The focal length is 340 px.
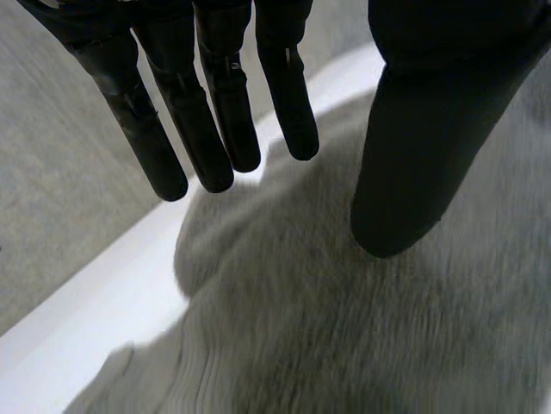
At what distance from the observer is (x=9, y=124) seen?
50.1 cm

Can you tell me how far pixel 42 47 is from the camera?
0.522 meters

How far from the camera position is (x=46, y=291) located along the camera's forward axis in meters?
0.535

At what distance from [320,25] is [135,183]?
2.117 feet

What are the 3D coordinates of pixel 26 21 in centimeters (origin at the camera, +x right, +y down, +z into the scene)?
(-37.9, -28.6, 50.9)

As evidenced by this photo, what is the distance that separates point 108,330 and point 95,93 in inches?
16.46

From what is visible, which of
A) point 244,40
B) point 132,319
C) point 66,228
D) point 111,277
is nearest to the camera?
point 132,319

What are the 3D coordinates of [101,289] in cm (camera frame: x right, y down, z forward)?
(-23.0, 10.4, 44.1)

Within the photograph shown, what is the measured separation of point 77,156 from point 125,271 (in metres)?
0.240

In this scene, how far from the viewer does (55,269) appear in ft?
1.779

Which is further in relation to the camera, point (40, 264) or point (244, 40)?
point (244, 40)

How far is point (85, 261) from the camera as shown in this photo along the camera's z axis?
0.567 meters

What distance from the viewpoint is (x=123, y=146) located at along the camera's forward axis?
60.1cm

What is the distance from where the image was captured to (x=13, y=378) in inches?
14.83

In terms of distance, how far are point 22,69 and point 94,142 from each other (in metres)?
0.139

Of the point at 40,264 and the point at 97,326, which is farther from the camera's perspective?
the point at 40,264

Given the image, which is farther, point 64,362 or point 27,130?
point 27,130

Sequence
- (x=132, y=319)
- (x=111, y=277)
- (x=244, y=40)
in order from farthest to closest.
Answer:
(x=244, y=40) > (x=111, y=277) > (x=132, y=319)

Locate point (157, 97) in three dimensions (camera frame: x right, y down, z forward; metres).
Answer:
(-0.223, -0.210, 0.631)

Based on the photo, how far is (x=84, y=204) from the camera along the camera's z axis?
56.6cm

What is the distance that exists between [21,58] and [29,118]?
89 mm

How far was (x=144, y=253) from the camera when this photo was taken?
46.3 centimetres

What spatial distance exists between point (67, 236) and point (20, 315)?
0.437 ft
